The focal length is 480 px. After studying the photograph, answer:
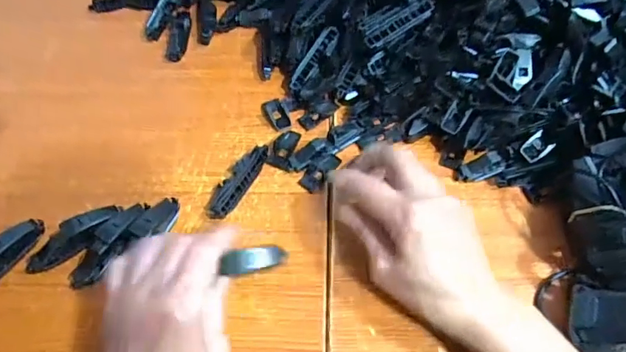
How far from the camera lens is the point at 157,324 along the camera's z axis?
28.9 centimetres

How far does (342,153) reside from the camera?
1.422 feet

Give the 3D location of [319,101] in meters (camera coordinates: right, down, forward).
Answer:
(0.007, -0.074, 0.472)

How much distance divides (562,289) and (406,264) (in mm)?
142

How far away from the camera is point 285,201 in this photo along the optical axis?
41.5 cm

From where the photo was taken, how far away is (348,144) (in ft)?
1.434

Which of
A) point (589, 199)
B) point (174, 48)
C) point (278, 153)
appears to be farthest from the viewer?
point (174, 48)

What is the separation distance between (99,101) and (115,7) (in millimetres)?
152

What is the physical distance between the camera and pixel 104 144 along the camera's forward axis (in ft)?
1.532

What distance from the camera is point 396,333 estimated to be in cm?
34.7

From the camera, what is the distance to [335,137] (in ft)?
1.427

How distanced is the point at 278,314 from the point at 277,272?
33 millimetres

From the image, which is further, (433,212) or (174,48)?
(174,48)

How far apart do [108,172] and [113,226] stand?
8.3 cm

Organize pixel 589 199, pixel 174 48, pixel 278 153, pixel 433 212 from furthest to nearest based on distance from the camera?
1. pixel 174 48
2. pixel 278 153
3. pixel 589 199
4. pixel 433 212

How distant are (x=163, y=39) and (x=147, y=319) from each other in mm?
357

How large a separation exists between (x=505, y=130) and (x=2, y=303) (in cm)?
43.6

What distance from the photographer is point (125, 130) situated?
1.561 feet

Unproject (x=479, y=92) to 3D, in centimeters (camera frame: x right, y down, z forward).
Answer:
(15.0, -7.5, 42.7)

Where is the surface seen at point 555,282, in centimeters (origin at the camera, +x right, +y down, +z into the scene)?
(18.7, 8.2, 36.7)

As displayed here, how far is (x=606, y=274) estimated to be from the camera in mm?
327

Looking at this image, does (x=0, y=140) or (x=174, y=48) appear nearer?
(x=0, y=140)
